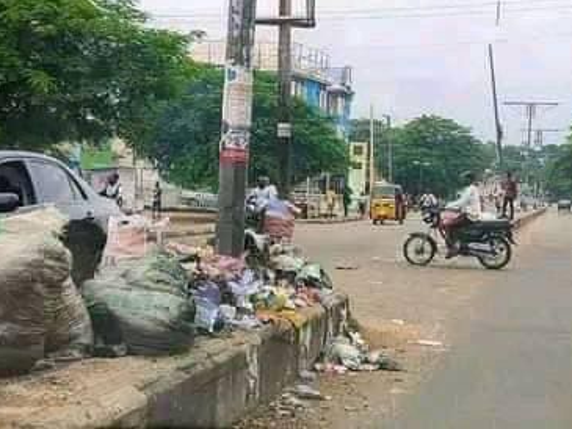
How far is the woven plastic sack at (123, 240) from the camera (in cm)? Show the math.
Edges: (115, 215), (115, 263)
True span: about 30.5 cm
Apparent span = 263 - 215 = 48 px
Focal length: about 1150 px
Distance from the camera = focal length * true span / apparent span = 1150 * 30.5 / 48 = 730.7 cm
